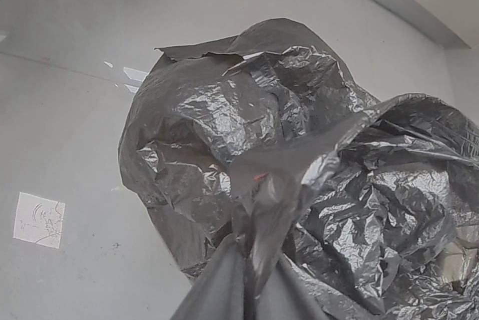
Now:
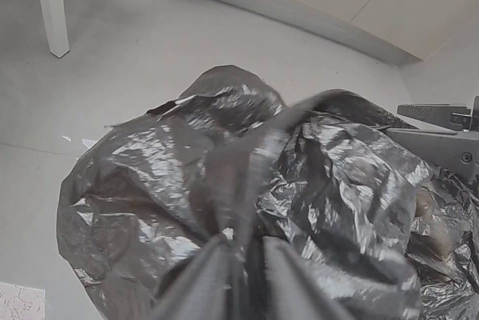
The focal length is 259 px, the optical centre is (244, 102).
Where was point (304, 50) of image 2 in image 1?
[355, 13]
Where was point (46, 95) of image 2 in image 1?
[99, 22]
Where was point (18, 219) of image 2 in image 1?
[63, 137]
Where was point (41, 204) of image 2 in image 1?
[86, 125]
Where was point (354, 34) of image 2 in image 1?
[408, 6]
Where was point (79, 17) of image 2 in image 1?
out of view
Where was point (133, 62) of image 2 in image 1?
out of view
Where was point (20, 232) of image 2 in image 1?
[63, 149]
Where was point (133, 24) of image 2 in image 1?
out of view
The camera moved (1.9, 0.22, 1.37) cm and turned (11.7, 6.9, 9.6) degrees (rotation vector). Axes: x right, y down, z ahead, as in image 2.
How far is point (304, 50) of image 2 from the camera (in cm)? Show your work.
In image 1: (355, 13)
Lens distortion: too large to triangulate
Estimated depth ≈ 71.7 cm
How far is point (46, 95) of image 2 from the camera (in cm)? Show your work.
In image 1: (99, 22)
Lens distortion: too large to triangulate
Estimated depth ≈ 35.1 cm
